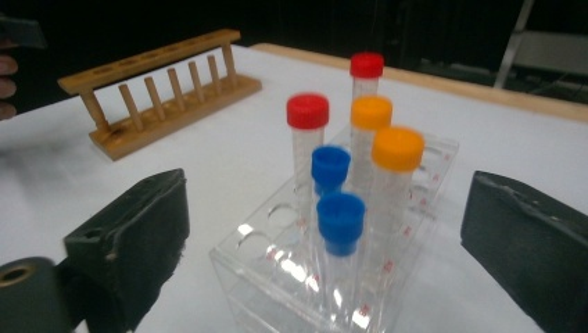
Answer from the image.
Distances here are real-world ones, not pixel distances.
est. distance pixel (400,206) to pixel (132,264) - 11 cm.
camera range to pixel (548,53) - 135 cm.
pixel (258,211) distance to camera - 17 cm.
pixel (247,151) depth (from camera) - 34 cm.
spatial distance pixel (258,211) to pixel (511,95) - 46 cm.
